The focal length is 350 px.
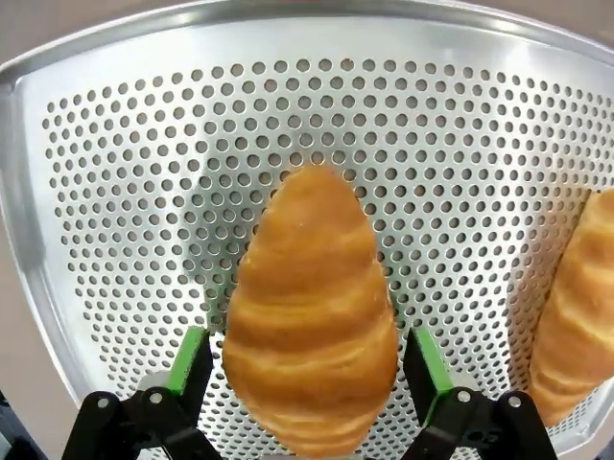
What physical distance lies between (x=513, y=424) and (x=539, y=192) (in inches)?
4.28

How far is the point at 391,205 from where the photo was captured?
0.459ft

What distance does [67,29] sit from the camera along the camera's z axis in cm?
10.8

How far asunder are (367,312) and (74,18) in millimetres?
174

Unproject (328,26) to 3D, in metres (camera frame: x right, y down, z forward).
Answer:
(0.008, -0.078, 0.113)

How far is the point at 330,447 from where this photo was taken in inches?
5.08

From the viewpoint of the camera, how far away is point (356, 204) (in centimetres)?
11.7

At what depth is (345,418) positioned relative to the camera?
0.114m

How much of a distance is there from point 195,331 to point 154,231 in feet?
0.152

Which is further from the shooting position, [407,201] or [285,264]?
[407,201]

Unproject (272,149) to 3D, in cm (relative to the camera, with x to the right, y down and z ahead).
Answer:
(-1.3, -3.3, 12.9)

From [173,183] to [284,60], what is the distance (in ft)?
0.213

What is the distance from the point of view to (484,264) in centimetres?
14.7

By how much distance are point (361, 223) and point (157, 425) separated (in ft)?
0.291

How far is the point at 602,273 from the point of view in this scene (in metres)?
0.116

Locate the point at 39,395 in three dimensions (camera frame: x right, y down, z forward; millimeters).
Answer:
(-195, 116, 181)

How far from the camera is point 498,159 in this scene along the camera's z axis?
131mm

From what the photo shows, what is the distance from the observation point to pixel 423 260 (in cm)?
14.6

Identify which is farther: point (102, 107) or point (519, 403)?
point (102, 107)

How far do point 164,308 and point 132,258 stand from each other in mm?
28

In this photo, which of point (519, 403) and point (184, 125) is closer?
point (519, 403)
